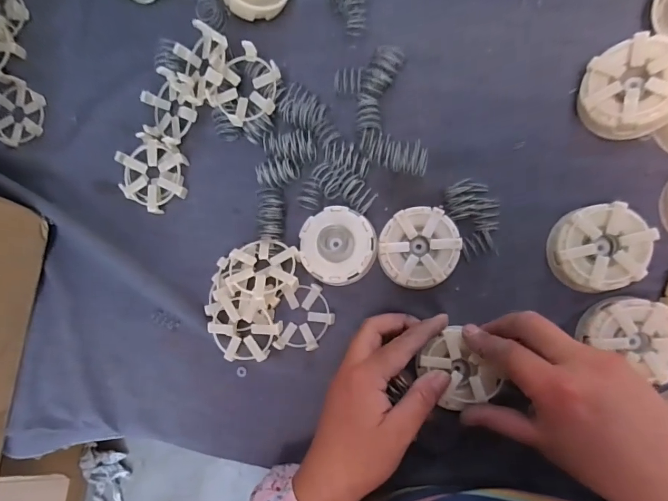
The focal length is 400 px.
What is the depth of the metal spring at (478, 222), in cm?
32.5
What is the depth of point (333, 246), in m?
0.332
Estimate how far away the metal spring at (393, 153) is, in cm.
33.7
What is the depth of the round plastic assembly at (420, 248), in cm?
33.0
